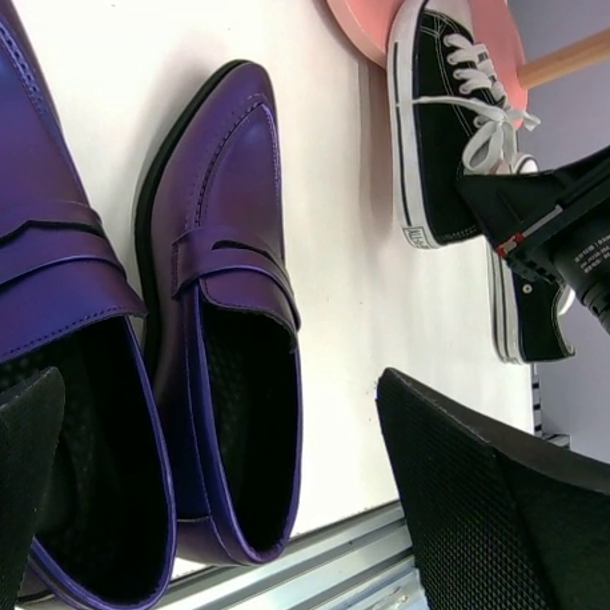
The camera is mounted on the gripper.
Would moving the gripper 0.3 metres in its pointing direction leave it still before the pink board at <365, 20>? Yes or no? Yes.
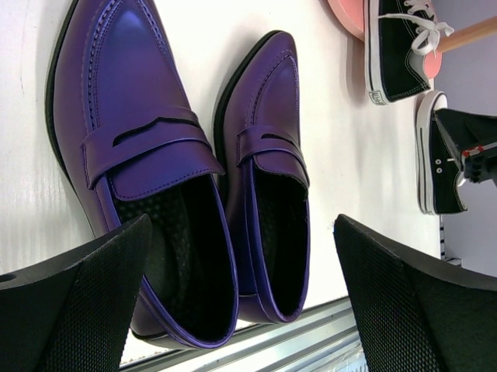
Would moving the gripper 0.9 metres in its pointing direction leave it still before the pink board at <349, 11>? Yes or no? No.
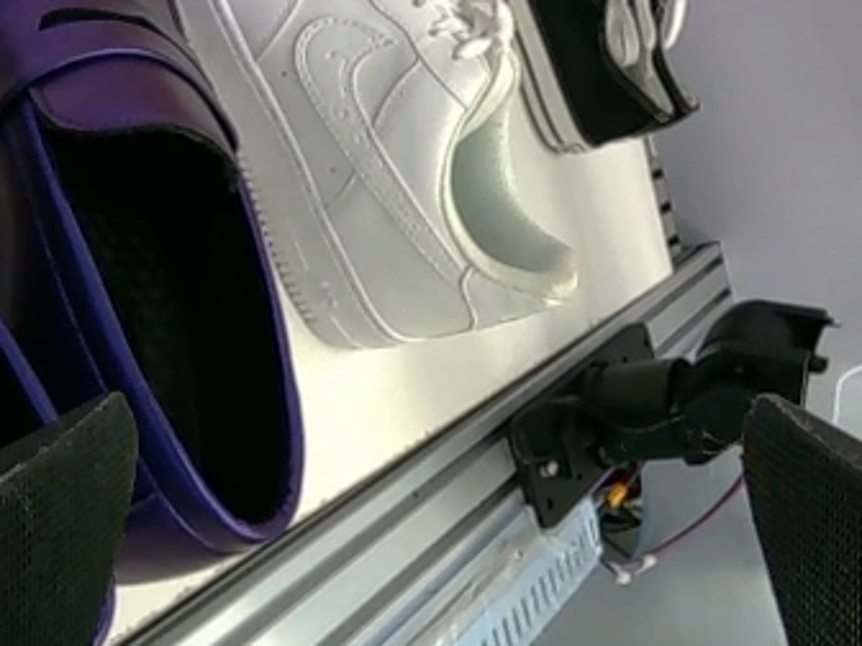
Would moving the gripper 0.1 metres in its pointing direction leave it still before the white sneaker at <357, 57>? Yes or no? Yes.
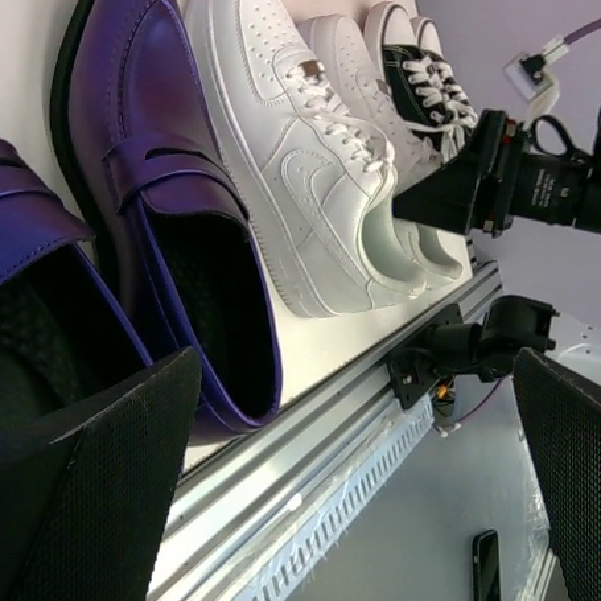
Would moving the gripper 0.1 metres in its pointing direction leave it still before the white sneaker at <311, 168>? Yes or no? Yes.
